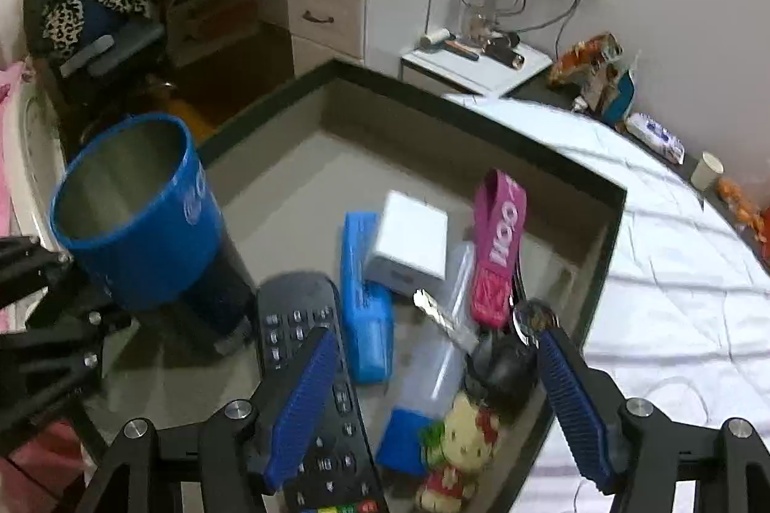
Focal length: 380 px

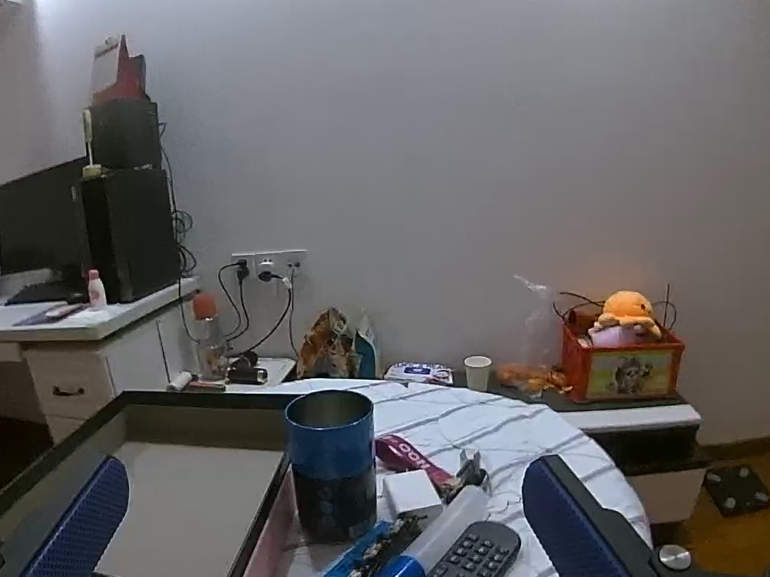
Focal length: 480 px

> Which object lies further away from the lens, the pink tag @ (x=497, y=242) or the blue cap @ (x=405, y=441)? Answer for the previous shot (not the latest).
Depth comparison of the pink tag @ (x=497, y=242) and the blue cap @ (x=405, y=441): the farther is the pink tag.
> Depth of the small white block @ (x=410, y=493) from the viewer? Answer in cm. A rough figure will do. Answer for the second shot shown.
The range from the camera to the small white block @ (x=410, y=493) is 37 cm.
